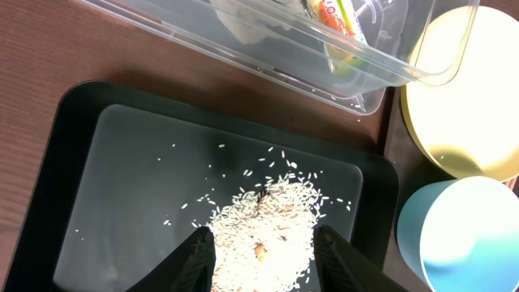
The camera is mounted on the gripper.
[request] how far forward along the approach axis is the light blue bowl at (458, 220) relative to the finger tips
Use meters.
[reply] about 0.14 meters
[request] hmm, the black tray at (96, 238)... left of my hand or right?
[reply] left
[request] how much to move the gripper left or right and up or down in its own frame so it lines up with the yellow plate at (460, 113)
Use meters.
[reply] right by 0.22 meters, down by 0.02 meters
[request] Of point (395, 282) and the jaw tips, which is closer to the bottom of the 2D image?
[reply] point (395, 282)
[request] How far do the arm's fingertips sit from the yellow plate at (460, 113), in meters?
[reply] about 0.30 meters
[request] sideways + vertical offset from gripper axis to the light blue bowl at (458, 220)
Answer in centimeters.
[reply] right by 21 centimeters, down by 12 centimeters
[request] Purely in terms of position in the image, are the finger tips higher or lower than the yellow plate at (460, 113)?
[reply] lower
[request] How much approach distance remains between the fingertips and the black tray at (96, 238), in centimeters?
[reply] about 9 centimeters
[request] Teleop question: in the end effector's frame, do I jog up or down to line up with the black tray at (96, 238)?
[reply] down
